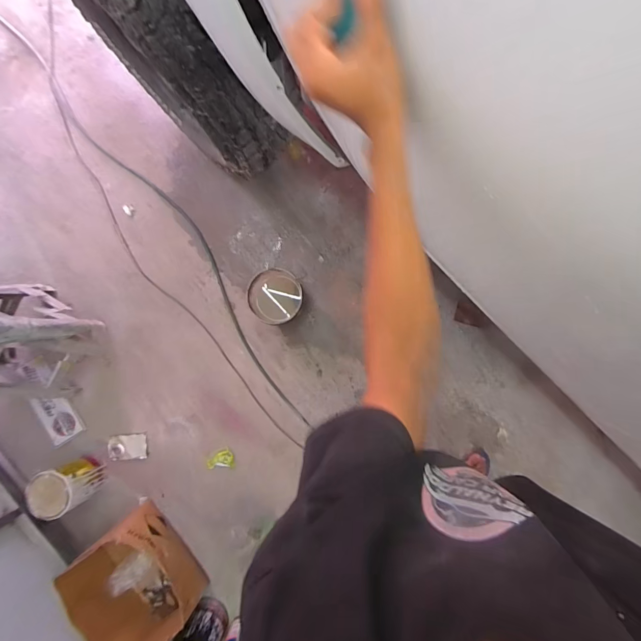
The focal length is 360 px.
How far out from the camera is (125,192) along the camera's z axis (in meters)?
1.600

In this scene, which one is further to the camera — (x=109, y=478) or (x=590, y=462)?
(x=109, y=478)

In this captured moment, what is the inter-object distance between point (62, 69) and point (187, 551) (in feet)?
7.151

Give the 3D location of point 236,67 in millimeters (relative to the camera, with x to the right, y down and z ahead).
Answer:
(-159, -481, 682)

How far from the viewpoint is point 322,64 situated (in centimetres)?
32.6

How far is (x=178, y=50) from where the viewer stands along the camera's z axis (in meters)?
0.798

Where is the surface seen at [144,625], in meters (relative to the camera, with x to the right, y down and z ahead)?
(-0.694, 1.208, 1.418)

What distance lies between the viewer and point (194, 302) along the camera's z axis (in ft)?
5.034

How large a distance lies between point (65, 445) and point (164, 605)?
79.1cm

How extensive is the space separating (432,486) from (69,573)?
1.562 m

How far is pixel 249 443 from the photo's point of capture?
5.222 feet

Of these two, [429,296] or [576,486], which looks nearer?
[429,296]

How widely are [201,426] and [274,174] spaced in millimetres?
1126

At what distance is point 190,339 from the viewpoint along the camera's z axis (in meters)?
1.529

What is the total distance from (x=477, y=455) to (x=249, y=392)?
0.955m

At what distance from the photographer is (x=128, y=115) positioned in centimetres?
157.9

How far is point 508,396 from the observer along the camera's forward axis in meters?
1.448

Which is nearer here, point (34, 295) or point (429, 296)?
point (429, 296)

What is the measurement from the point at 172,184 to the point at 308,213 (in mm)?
616

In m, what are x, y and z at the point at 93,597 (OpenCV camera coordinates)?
(-0.843, 1.030, 1.331)

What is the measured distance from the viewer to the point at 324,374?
1523 mm
